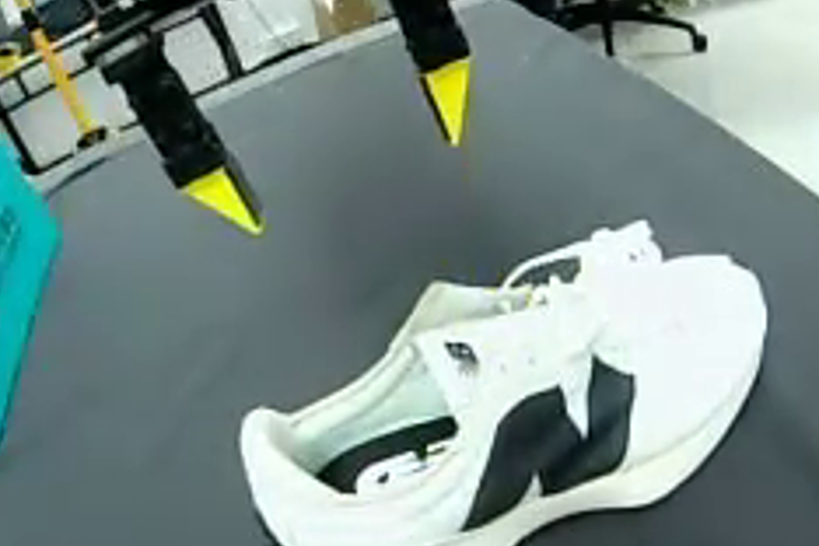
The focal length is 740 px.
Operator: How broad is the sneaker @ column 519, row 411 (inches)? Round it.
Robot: 5
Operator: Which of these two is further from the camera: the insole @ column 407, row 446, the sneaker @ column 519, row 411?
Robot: insole
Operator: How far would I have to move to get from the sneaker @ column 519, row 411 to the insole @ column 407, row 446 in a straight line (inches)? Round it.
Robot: 3
